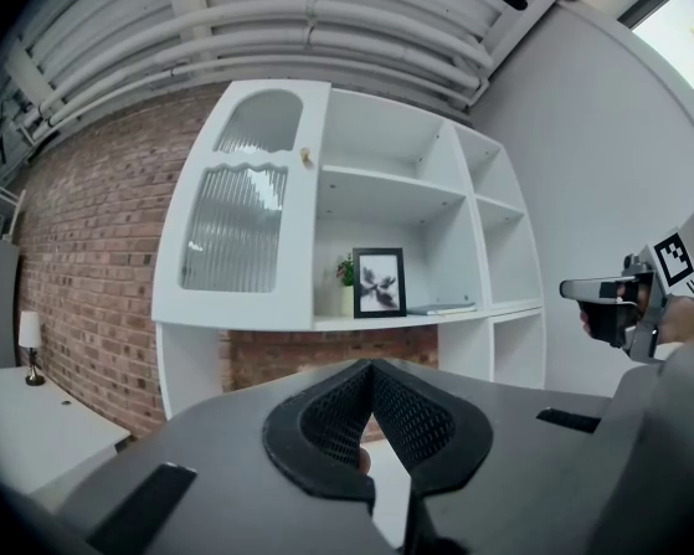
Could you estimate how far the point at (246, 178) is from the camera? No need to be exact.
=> 13 in, roughly.
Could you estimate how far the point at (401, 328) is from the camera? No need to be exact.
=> 26 in, roughly.
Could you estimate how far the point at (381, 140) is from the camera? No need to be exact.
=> 23 in, roughly.
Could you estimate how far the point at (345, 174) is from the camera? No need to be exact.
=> 15 in, roughly.
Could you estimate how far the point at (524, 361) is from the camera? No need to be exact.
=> 18 in, roughly.
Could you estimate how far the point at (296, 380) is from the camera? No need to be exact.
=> 3 in, roughly.
